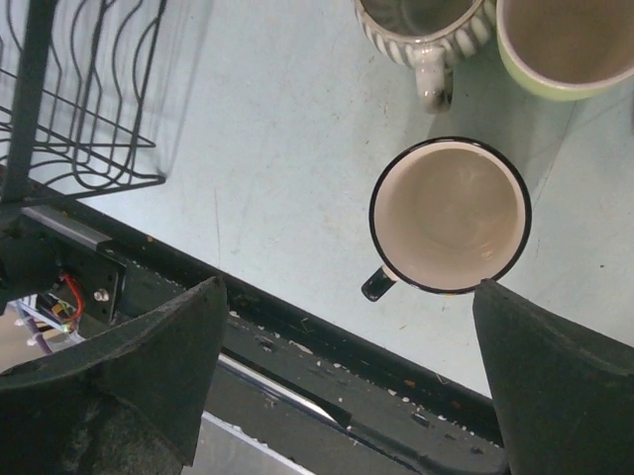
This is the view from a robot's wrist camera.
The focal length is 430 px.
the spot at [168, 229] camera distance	43.4cm
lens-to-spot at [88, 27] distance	42.6cm
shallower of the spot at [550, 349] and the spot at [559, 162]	the spot at [550, 349]
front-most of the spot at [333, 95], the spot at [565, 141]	the spot at [565, 141]
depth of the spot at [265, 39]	35.8cm
